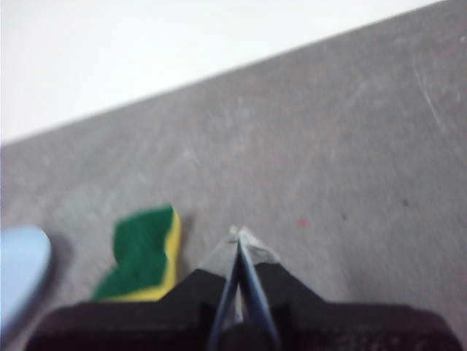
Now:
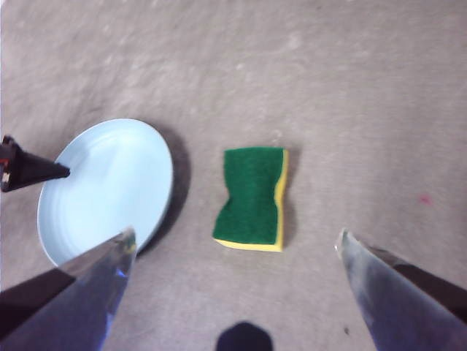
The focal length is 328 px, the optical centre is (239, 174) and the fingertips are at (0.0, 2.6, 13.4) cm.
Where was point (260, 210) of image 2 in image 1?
[146, 259]
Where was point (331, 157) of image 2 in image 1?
[220, 215]
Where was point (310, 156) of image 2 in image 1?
[202, 219]
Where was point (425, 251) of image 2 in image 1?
[312, 261]
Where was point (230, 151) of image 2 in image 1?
[120, 222]
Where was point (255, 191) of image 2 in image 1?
[143, 246]
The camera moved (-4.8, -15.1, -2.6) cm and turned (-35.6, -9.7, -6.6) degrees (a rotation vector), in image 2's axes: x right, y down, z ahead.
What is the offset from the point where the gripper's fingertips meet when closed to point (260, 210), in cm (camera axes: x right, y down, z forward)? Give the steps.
In image 1: (146, 259)
Lens distortion: small
Corrected for the turn = (146, 259) rotated by (35.6, 9.7, 6.6) degrees = (206, 40)
Disparity in y = 40 - 210 = -170 px
Pixels from centre = 40 - 174 = -134 px
Depth = (focal length · move down - pixels from centre · move ahead) / disparity = (328 · (-15.1) - (-134) · (-2.6)) / (-170) = (-4952.8 - 348.4) / (-170) = -5301.2 / (-170) = 31.2 cm
Right of the camera = (x - centre x) · depth / focal length = (260 - 239) · 31.2 / 328 = 2.0 cm
Down from the camera = (y - centre y) · depth / focal length = (210 - 174) · 31.2 / 328 = 3.4 cm
From the fingertips = (right, down, depth) - fingertips = (2.0, 3.4, 31.2) - (0.0, 2.6, 13.4) = (2.0, 0.8, 17.8) cm
Would the fingertips close on that exact spot? no
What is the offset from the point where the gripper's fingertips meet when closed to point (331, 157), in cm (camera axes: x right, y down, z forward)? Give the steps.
In image 1: (220, 215)
Lens distortion: small
Corrected for the turn = (220, 215) rotated by (35.6, 9.7, 6.6) degrees = (287, -4)
Disparity in y = -4 - 157 = -161 px
Pixels from centre = -4 - 174 = -178 px
Depth = (focal length · move down - pixels from centre · move ahead) / disparity = (328 · (-15.1) - (-178) · (-2.6)) / (-161) = (-4952.8 - 462.8) / (-161) = -5415.6 / (-161) = 33.6 cm
Right of the camera = (x - centre x) · depth / focal length = (331 - 239) · 33.6 / 328 = 9.4 cm
Down from the camera = (y - centre y) · depth / focal length = (157 - 174) · 33.6 / 328 = -1.7 cm
From the fingertips = (right, down, depth) - fingertips = (9.4, -1.7, 33.6) - (0.0, 2.6, 13.4) = (9.4, -4.3, 20.2) cm
Would the fingertips close on that exact spot? no
